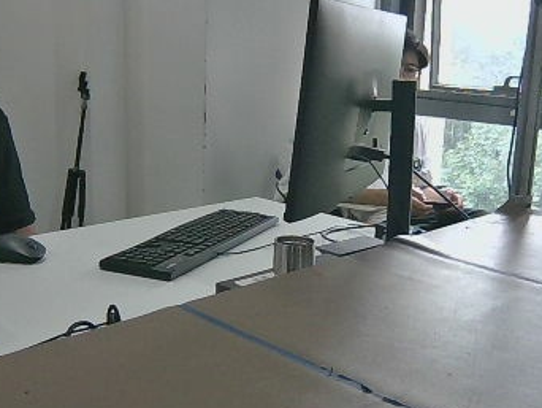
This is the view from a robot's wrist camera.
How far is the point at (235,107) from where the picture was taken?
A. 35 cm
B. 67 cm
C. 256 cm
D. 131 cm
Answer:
C.
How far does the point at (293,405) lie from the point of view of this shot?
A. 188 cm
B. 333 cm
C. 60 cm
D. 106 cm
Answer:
C.
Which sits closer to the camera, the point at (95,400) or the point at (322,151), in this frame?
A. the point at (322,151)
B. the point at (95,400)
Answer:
B.
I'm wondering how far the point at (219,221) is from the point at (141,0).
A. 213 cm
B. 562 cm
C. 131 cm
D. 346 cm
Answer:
C.
